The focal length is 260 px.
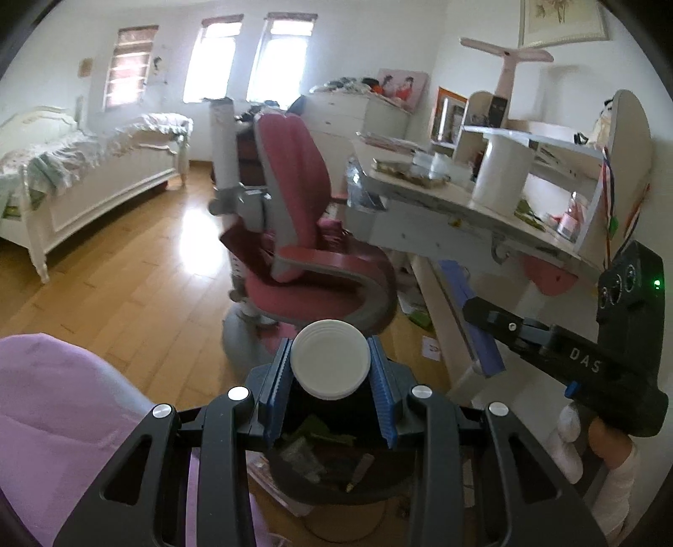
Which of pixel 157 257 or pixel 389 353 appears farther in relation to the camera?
pixel 157 257

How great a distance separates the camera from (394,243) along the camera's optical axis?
0.44 m

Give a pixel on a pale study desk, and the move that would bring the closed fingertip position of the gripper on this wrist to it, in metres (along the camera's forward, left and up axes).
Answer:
(463, 211), offset (0.146, -0.160, 0.120)

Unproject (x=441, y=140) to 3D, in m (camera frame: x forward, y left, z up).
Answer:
(1.017, -0.521, 0.664)

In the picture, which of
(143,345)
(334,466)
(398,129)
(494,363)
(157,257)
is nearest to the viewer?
(494,363)

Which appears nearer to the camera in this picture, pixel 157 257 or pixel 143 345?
pixel 143 345

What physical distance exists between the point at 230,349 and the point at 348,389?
84.3 centimetres

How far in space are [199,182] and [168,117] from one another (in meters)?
0.90

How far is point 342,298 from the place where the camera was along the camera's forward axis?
1.970 ft

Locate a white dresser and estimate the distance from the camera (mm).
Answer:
[357, 118], 1897 mm

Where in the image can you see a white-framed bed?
[79, 168]

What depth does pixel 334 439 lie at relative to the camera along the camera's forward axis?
20.54 inches

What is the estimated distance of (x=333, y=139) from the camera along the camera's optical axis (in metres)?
2.17

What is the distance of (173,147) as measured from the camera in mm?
1965

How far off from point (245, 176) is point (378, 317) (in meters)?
2.53

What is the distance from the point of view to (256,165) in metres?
2.48

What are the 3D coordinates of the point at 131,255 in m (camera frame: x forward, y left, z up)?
(1.253, 1.234, 0.159)

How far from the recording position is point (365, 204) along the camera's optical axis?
42.5 centimetres

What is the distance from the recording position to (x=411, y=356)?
1.11 meters

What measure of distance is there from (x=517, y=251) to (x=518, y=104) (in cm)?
82.1
